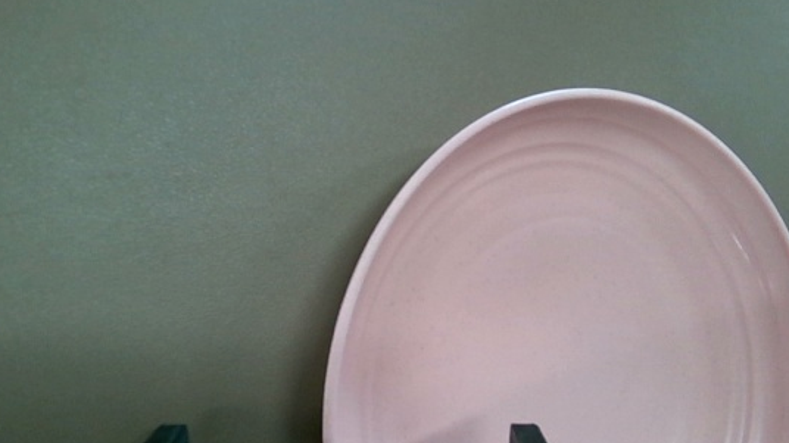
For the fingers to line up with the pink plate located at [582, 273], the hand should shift 8.2cm right.
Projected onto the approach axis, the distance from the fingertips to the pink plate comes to 4.6cm.
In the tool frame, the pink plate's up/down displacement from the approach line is 4.1cm up.
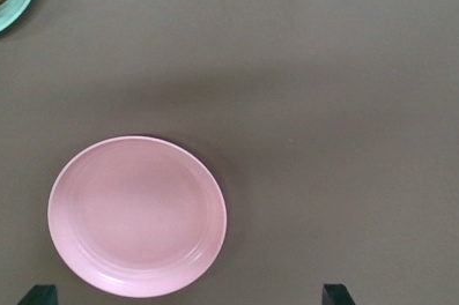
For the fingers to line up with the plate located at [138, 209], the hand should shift 8.6cm left.
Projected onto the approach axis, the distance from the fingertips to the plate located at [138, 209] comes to 35.4cm.
